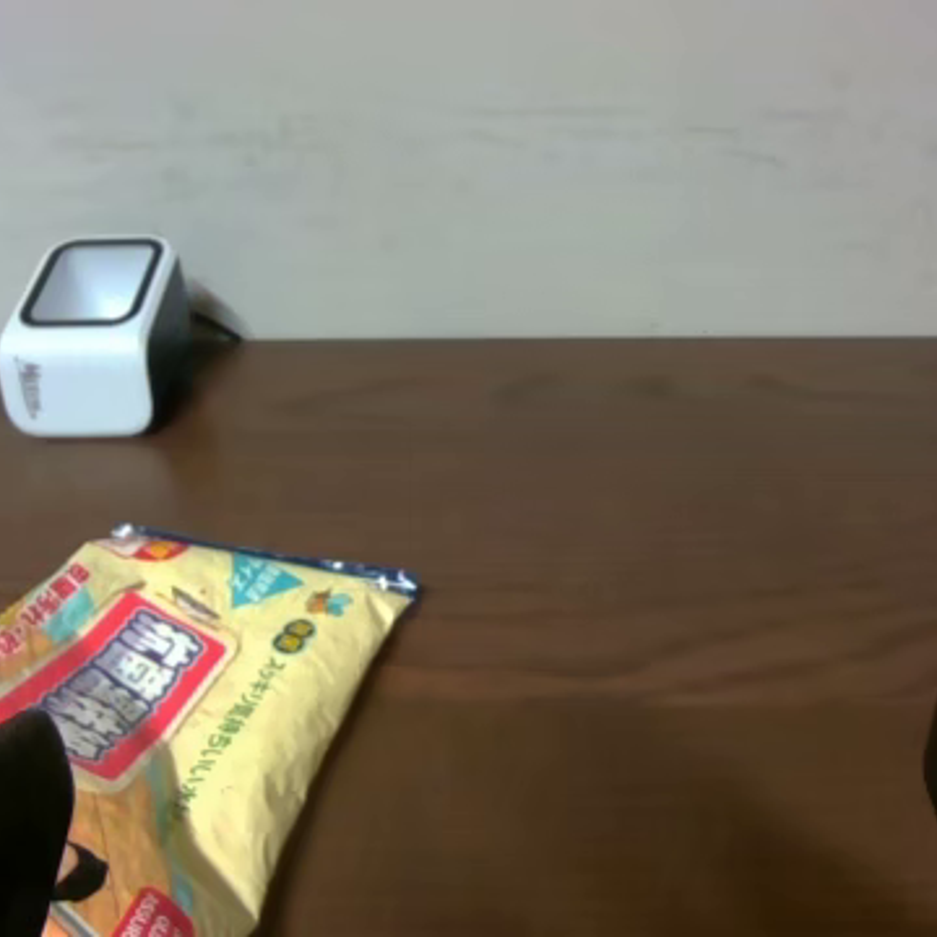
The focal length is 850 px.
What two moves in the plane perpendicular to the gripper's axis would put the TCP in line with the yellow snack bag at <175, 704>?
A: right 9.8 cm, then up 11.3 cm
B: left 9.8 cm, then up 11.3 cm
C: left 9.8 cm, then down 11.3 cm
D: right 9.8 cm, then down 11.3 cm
C
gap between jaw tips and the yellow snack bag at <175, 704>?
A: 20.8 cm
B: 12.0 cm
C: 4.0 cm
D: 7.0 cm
A
